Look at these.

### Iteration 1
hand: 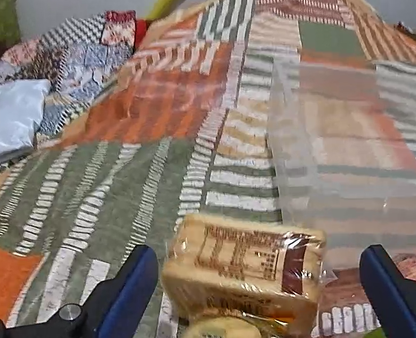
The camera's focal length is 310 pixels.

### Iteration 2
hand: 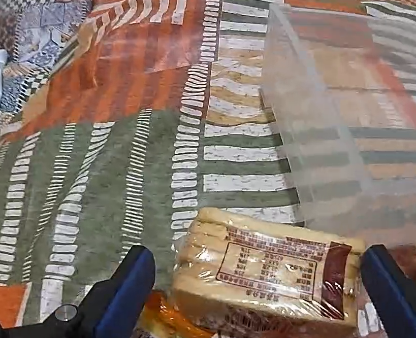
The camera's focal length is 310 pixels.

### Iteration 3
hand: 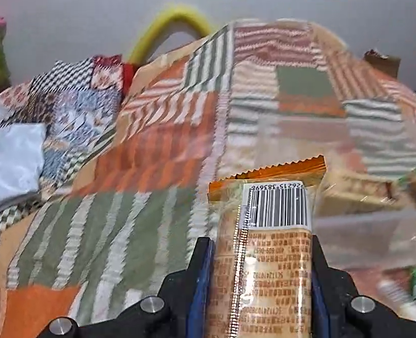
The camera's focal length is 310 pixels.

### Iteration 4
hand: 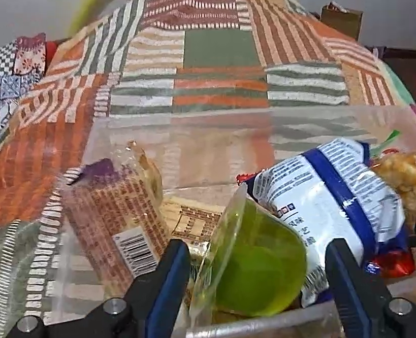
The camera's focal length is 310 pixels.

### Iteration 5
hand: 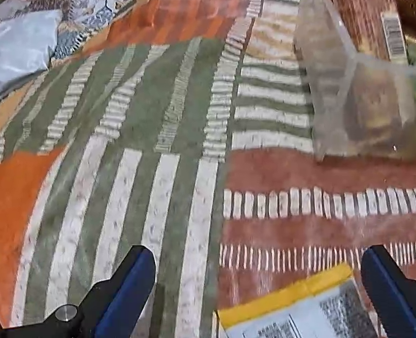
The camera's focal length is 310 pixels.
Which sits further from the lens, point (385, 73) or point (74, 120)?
Point (74, 120).

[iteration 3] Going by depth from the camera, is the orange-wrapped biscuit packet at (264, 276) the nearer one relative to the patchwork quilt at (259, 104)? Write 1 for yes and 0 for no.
1

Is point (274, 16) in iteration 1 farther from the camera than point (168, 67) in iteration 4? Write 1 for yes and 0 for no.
1

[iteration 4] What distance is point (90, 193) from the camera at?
Approx. 134 millimeters.

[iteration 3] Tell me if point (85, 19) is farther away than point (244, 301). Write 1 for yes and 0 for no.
1

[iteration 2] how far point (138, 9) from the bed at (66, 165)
Approx. 241 millimeters.

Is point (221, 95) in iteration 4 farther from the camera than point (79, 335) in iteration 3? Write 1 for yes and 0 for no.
1

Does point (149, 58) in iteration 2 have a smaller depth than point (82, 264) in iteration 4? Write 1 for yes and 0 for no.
0

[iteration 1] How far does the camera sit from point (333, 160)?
Approx. 257 millimeters.

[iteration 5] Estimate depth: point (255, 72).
Approx. 244 millimeters.

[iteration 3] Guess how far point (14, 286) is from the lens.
Approx. 256 millimeters.

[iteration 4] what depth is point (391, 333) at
Approx. 61 millimeters.

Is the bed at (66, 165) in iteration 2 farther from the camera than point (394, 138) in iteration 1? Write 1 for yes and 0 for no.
0

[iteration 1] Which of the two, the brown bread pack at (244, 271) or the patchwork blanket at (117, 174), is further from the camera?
The patchwork blanket.

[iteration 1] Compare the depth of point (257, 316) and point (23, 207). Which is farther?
Point (23, 207).

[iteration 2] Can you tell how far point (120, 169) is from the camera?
Approx. 195 millimeters.

